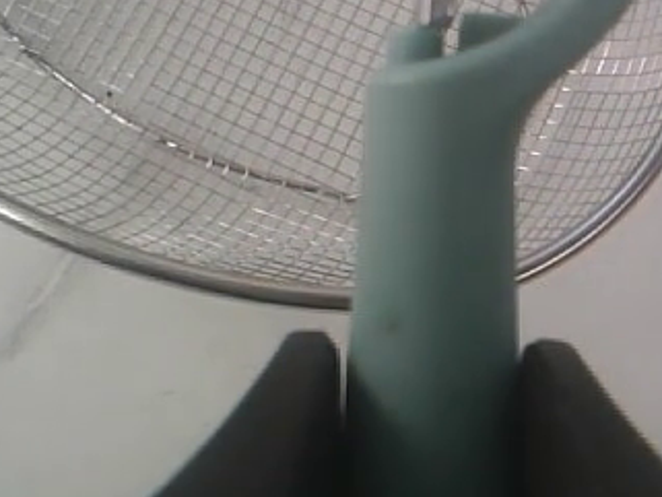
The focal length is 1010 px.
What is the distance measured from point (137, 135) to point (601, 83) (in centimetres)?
15.8

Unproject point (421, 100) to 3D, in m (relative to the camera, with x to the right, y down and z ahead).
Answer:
(0.010, -0.016, 0.108)

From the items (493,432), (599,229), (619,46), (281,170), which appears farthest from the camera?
(281,170)

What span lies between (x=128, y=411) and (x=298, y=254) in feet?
0.244

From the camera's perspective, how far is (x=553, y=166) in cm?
32.7

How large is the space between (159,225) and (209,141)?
3.7 cm

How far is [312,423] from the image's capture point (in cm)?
9.7

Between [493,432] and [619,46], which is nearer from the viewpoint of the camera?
[493,432]

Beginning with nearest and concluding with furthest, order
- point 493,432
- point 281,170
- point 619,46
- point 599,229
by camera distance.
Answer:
1. point 493,432
2. point 599,229
3. point 619,46
4. point 281,170

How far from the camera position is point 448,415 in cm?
10.0

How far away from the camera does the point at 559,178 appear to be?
1.039 feet

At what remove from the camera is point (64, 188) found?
33.8 cm

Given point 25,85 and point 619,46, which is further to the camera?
point 25,85

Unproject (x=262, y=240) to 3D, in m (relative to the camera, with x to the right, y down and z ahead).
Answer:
(-0.022, -0.003, 0.332)

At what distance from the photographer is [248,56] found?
0.357 m

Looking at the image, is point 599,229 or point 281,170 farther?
point 281,170

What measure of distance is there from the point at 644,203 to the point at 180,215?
0.513 ft

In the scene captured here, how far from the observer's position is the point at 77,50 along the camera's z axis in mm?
362

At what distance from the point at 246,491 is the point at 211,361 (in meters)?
0.258

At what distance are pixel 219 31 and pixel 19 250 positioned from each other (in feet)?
0.326

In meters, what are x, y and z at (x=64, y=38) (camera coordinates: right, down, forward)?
(-0.093, -0.074, 0.363)

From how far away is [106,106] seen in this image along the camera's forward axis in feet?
1.169

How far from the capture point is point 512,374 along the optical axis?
0.351 feet
